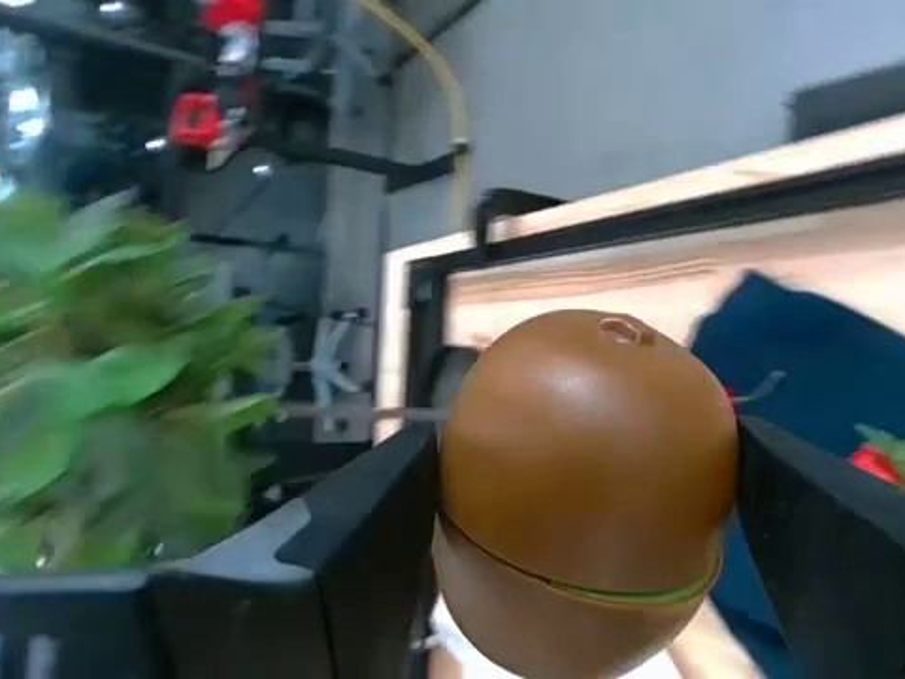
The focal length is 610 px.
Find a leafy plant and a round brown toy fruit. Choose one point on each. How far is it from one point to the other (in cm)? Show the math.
Leafy plant: at (83, 342), depth ≈ 26.4 cm
Round brown toy fruit: at (587, 459), depth ≈ 9.1 cm
Gap in the image plane ≈ 20.5 cm
Depth gap = 26.4 − 9.1 = 17.3 cm
Straight-line distance = √(gap in the image plane² + depth gap²) = √(20.5² + 17.3²) = 26.8 cm
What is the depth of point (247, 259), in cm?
345.2
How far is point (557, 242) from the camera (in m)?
0.542
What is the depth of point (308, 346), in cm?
340.8
